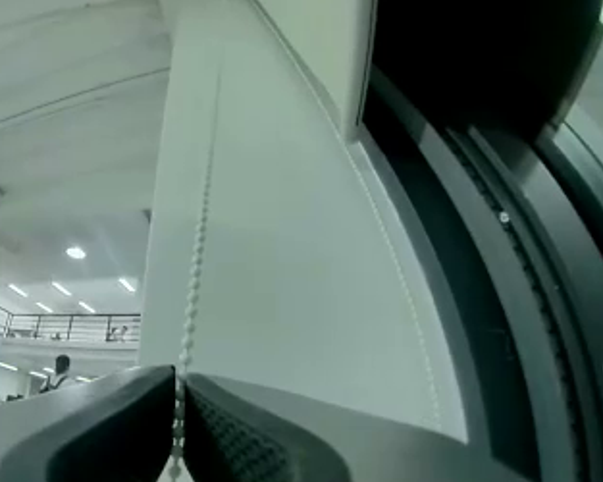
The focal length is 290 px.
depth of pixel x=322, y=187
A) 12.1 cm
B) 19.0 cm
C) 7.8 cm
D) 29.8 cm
D
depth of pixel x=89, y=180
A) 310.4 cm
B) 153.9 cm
B
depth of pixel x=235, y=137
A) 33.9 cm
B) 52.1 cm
A
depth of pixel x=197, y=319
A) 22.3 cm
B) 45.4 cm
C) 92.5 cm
A
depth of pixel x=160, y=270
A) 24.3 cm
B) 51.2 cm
A
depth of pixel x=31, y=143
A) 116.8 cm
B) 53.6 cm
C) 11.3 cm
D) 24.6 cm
A
